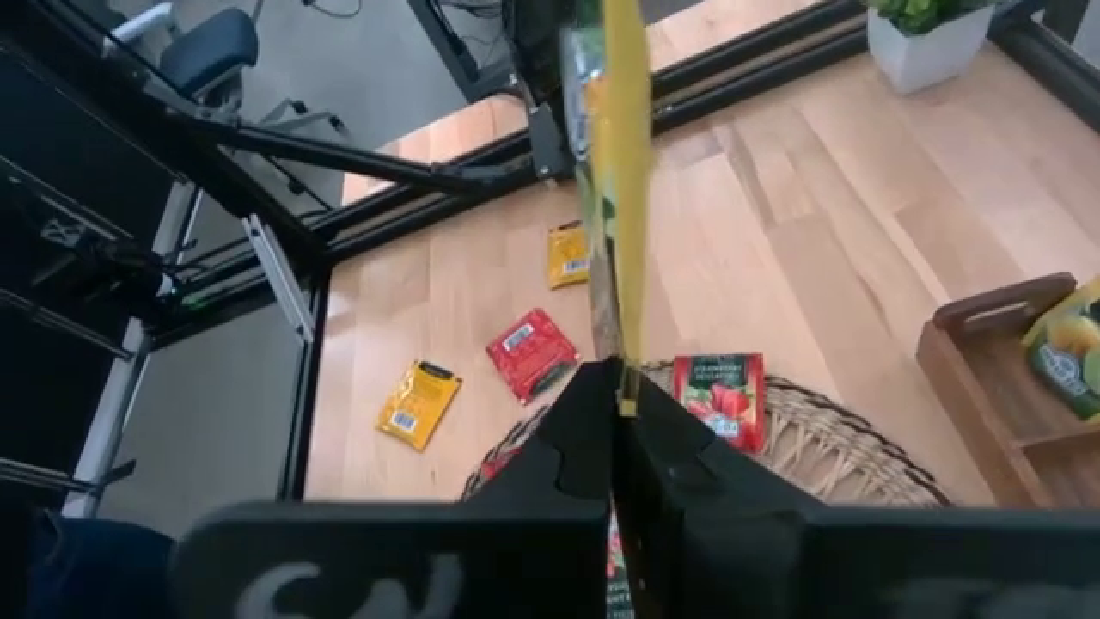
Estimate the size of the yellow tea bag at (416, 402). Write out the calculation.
Actual size ≈ 7.6 cm
Opposite edges: (397, 438), (438, 366)
Size in pixels = sqrt((438 - 397)^2 + (438 - 366)^2) = 83 px
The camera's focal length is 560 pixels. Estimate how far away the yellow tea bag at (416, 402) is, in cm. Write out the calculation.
Depth = focal length * actual size / size in pixels = 560 * 7.6 / 83 = 51.3 cm
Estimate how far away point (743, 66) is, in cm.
59.3
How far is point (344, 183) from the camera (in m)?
0.76
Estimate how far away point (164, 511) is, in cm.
180.0
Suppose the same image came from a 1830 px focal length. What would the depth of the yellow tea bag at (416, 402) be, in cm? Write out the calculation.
Depth = focal length * actual size / size in pixels = 1830 * 7.6 / 83 = 167.6 cm
